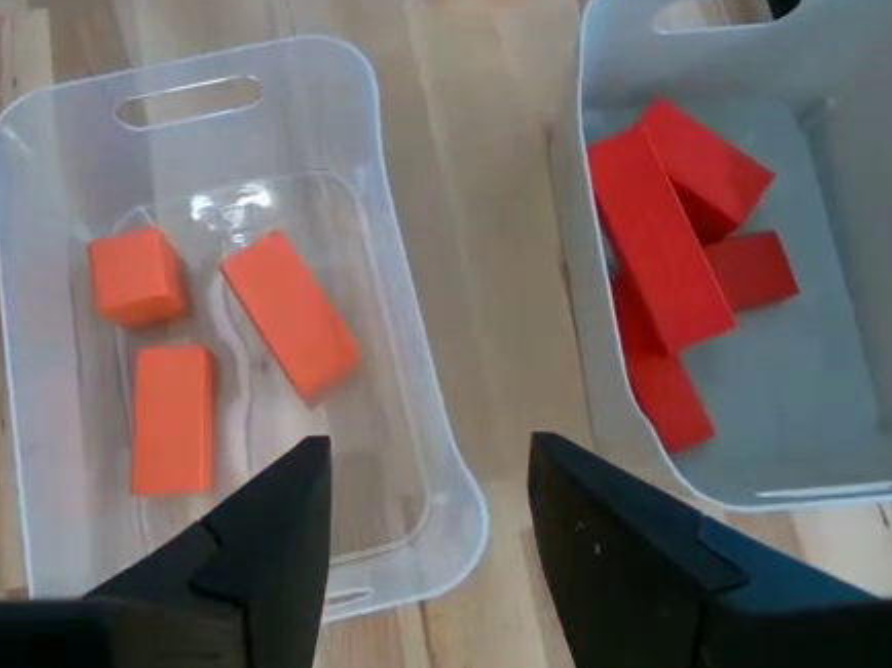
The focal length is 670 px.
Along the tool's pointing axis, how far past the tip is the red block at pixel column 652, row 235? Roughly 6.8 in.
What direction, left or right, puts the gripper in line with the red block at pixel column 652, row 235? Right.
